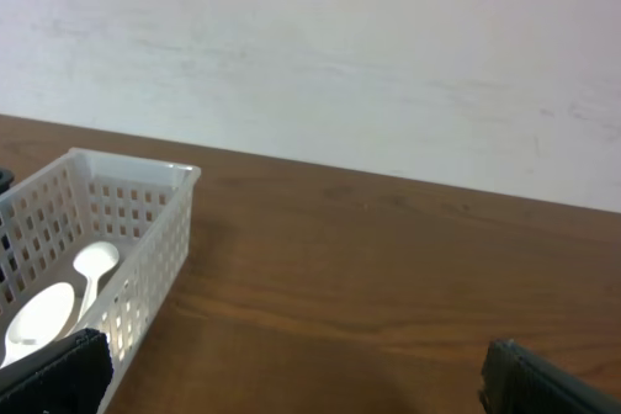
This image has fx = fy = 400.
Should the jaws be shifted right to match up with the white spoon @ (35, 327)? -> No
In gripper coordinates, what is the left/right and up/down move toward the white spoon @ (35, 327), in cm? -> You'd move 18.5 cm left and 11.5 cm down.
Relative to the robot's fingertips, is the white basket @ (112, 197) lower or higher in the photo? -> The white basket @ (112, 197) is higher in the photo.
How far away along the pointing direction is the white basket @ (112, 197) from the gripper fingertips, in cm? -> Roughly 27.3 cm ahead of the tips.
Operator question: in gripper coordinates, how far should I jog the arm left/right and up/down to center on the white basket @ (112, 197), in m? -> Move 0.170 m left and 0.064 m down.
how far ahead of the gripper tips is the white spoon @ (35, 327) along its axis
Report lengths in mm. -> Close to 152 mm.
